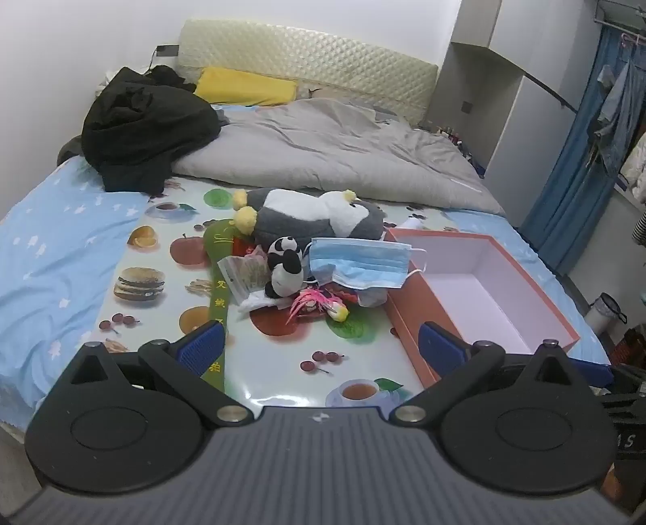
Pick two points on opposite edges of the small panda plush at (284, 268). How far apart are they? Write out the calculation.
Actual size ~ 10.1 cm
Opposite edges: (283, 297), (287, 236)
Apparent size = sqrt((287 - 283)**2 + (297 - 236)**2) = 61 px
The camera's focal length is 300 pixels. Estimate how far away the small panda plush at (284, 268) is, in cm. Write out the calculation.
Depth = focal length * actual size / apparent size = 300 * 10.1 / 61 = 49.7 cm
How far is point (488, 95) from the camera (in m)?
1.818
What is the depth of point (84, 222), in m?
0.531
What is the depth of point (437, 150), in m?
1.380
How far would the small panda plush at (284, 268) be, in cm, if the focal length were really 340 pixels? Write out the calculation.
Depth = focal length * actual size / apparent size = 340 * 10.1 / 61 = 56.3 cm
